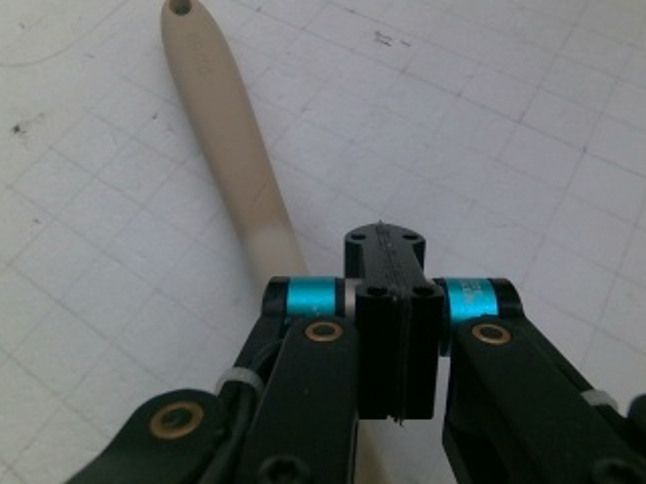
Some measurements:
Input: Tell me how far into the scene point (477, 140) sits, measured from the camera. Measure in mm. Reply in plain English.
Output: 155 millimetres.
Input: Tell me how far into the scene the handle at (223, 132) sits, measured from the camera. Measure in mm. Reply in plain English.
Output: 151 millimetres.
Input: Tell me how far into the scene point (475, 424) sits, measured from the camera. Measure in mm. Reply in plain English.
Output: 63 millimetres.
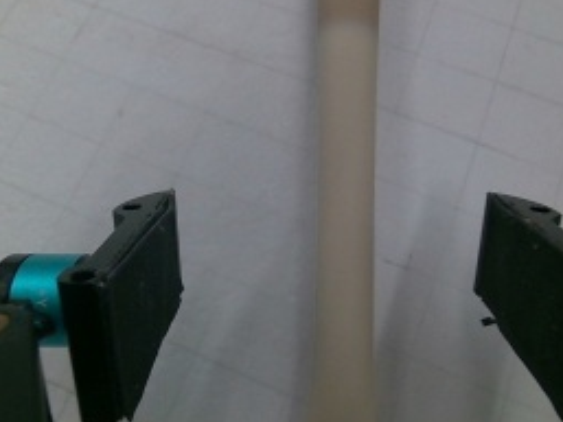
Input: Tell me how far into the scene the wooden handle at (345, 211) sits, measured from the camera. Measure in mm. Reply in plain English.
Output: 122 millimetres.
Input: Tell me how far into the scene point (62, 208) sits, measured from the camera. Measure in mm. Reply in plain English.
Output: 128 millimetres.
Input: Tell me how far into the scene point (285, 405) sits, measured from the camera. Measure in mm. Reply in plain English.
Output: 114 millimetres.
